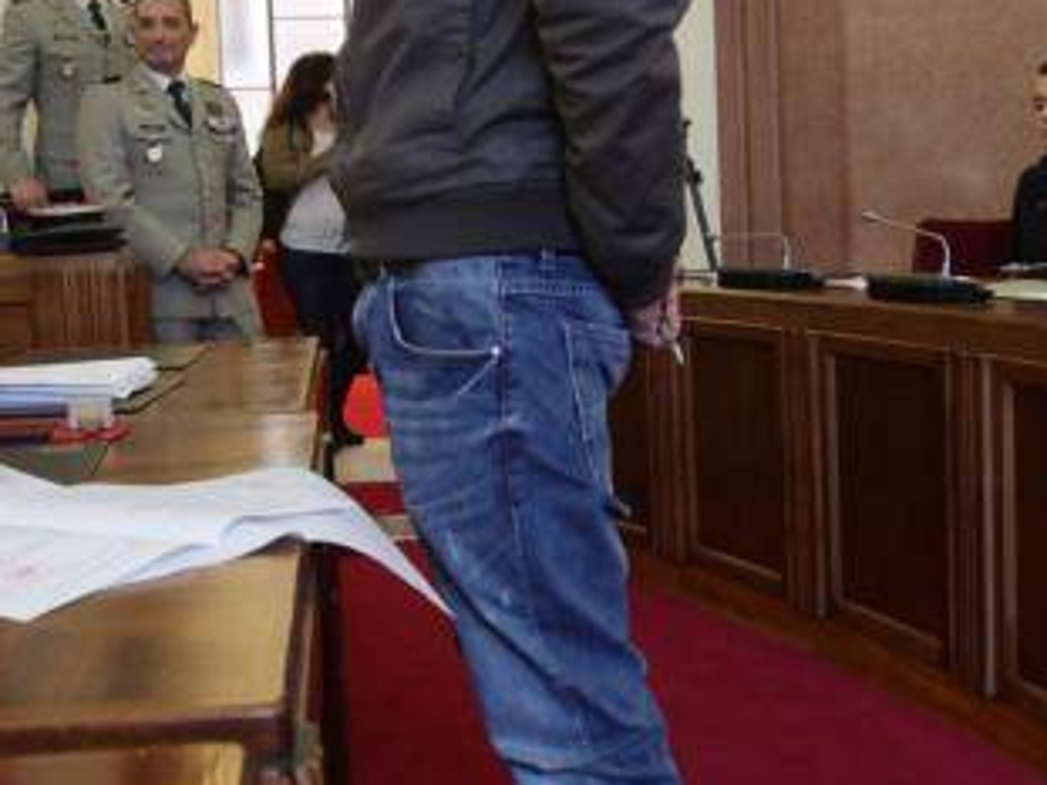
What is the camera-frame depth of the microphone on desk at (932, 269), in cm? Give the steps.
Opposite edges: (867, 272), (987, 278)
True size parallel to the image plane ≈ 21.1 cm
Apparent size = √((987 - 867)² + (278 - 272)²) = 120 px
Focal length ≈ 1680 px
Distance from the camera = focal length × true size / apparent size = 1680 × 21.1 / 120 = 295.4 cm
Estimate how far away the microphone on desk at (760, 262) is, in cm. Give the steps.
Opposite edges: (710, 273), (825, 276)
True size parallel to the image plane ≈ 23.6 cm
Apparent size = √((825 - 710)² + (276 - 273)²) = 115 px
Distance from the camera = focal length × true size / apparent size = 1680 × 23.6 / 115 = 344.8 cm
